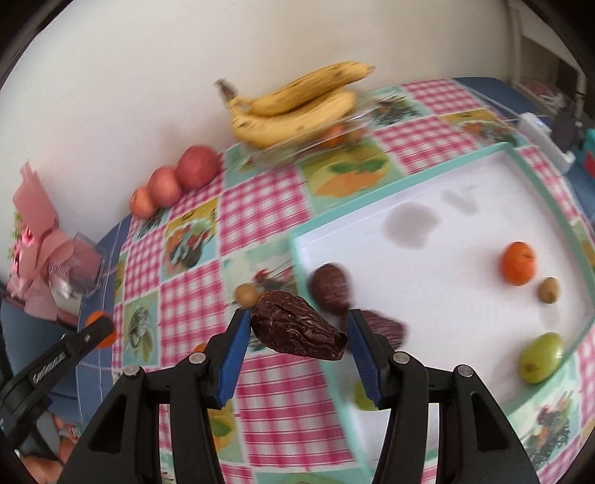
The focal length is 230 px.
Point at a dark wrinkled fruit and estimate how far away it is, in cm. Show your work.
Position in the image: (283, 321)
Edge pixels: (289, 354), (309, 305)
Apparent size = sqrt((309 - 289)^2 + (354 - 305)^2) = 53 px
Actual size ≈ 2.9 cm
Depth = focal length * actual size / apparent size = 230 * 2.9 / 53 = 12.6 cm
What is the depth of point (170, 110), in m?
0.306
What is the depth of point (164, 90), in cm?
27.1
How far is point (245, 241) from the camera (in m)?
0.267
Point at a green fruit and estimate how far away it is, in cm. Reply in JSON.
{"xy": [364, 404], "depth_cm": 13.2}
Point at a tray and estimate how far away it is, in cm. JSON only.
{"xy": [420, 246], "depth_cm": 18.9}
